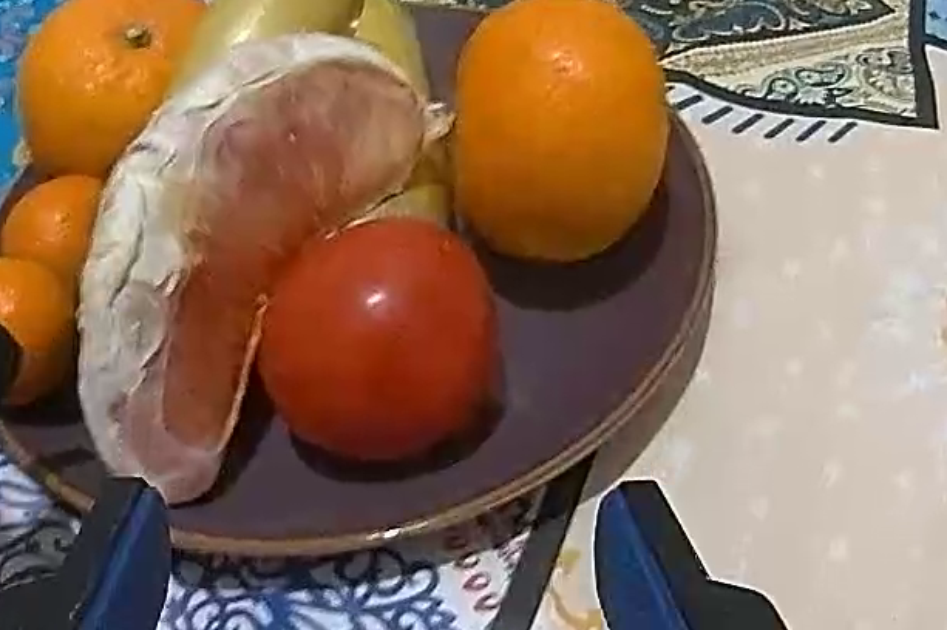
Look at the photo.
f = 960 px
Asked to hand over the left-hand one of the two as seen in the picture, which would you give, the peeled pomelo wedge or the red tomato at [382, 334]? The peeled pomelo wedge.
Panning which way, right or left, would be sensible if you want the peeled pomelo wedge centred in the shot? Left.
